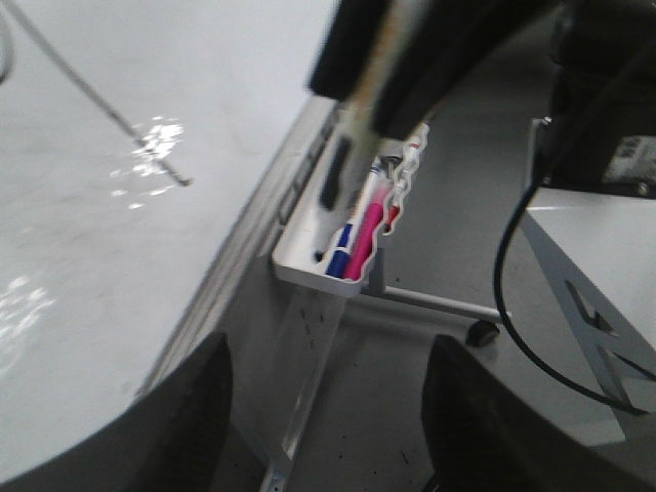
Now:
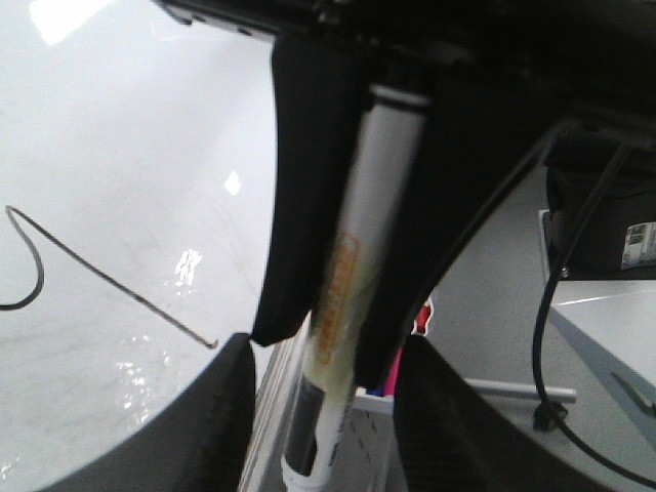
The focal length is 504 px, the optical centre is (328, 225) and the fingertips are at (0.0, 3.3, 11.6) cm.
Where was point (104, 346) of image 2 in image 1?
[67, 157]
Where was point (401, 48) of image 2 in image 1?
out of view
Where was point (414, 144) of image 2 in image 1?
out of view
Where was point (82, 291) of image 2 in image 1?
[51, 92]
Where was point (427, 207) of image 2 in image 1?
out of view
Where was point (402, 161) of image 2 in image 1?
out of view
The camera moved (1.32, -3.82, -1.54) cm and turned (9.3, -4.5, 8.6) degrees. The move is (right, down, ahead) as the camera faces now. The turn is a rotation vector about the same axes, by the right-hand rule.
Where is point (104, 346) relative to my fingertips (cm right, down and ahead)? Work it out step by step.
In image 1: (67, 157)
Lens distortion: small
Corrected for the turn = (67, 157) rotated by (-9.3, 4.5, -8.6) degrees = (115, 275)
Parallax in y = 275 − 346 = -71 px
Pixels from centre = 275 − 225 = 50 px
Depth = (focal length × move down − pixels from centre × move ahead) / parallax = (504 × (-3.82) − 50 × (-1.54)) / (-71) = (-1925.28 − (-77)) / (-71) = -1848.28 / (-71) = 26.0 cm
Right of the camera = (x − centre x) × depth / focal length = (104 − 328) × 26.0 / 504 = -11.6 cm
Down from the camera = (y − centre y) × depth / focal length = (346 − 225) × 26.0 / 504 = 6.2 cm
Offset = (right, down, depth) − fingertips = (-11.6, 6.2, 26.0) − (0.0, 3.3, 11.6) = (-11.6, 2.9, 14.4) cm
If I closed now, would that point be between the fingertips? no
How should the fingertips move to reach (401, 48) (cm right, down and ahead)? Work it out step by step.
In image 1: out of view, so can't triangulate
Depth by eye ≈ 9.7 cm
Right of the camera = (x − centre x) × depth / focal length = (401 − 328) × 9.7 / 504 = 1.4 cm
Down from the camera = (y − centre y) × depth / focal length = (48 − 225) × 9.7 / 504 = -3.4 cm
Offset = (right, down, depth) − fingertips = (1.4, -3.4, 9.7) − (0.0, 3.3, 11.6) = (1.4, -6.7, -1.9) cm
If I closed now, would that point be between the fingertips? no
